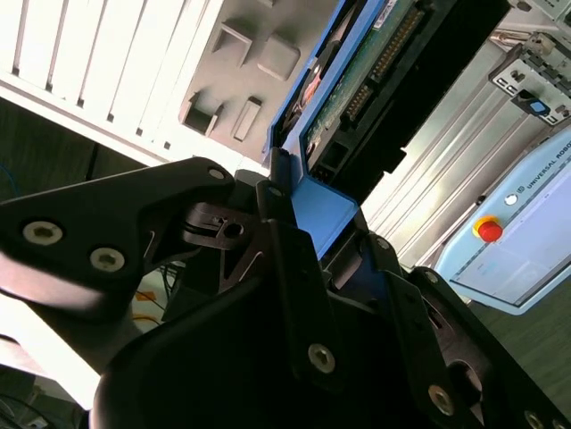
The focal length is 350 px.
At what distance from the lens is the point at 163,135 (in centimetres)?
47.8

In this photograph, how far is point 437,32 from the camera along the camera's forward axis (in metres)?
0.109

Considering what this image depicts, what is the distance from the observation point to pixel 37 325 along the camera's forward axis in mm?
67

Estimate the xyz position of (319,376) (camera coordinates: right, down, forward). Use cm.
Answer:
(0.6, 3.0, 6.5)

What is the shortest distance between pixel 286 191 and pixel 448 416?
7.9 centimetres

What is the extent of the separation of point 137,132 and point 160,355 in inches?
18.63

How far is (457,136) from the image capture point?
0.476m

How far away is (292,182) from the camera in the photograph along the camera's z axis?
5.45 inches

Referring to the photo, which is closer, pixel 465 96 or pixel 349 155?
pixel 349 155

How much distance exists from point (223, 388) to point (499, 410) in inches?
2.70

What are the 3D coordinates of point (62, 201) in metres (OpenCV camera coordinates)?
(-0.049, -0.002, 0.077)

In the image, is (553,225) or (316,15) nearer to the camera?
(316,15)

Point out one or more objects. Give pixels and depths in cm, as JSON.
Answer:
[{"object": "bare green circuit board", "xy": [375, 63], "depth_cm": 11.8}]

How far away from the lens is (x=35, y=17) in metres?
0.407

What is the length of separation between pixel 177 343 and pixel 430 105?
106 millimetres

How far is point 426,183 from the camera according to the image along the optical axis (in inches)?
20.23

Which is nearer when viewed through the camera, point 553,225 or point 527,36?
point 527,36

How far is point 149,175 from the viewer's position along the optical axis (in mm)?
98
